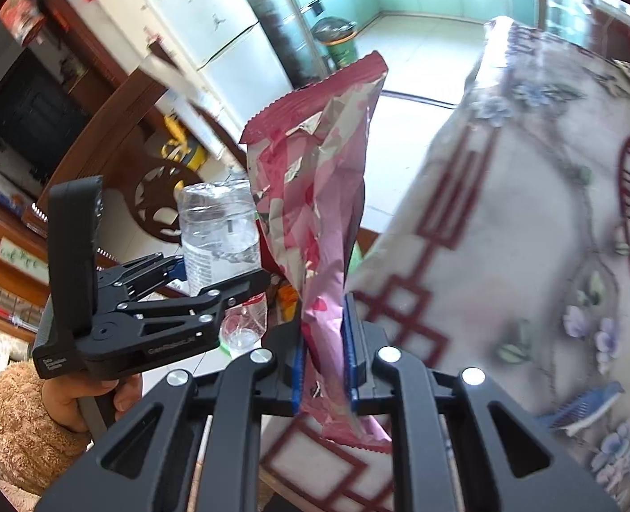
the spot at [224, 248] depth value = 17.3 cm.
the spot at [532, 205] z distance from camera = 20.8 cm.
distance between the spot at [354, 109] and the spot at [404, 199] = 21.6 cm.
foreground pick, the spot at [404, 199] vs the spot at [354, 109] = The spot at [354, 109].
measured depth of the spot at [321, 394] = 10.1 cm.
depth at the spot at [347, 238] = 8.8 cm.
the spot at [116, 181] camera distance = 40.9 cm.
est. distance the spot at [321, 394] to the spot at [347, 238] = 6.3 cm.
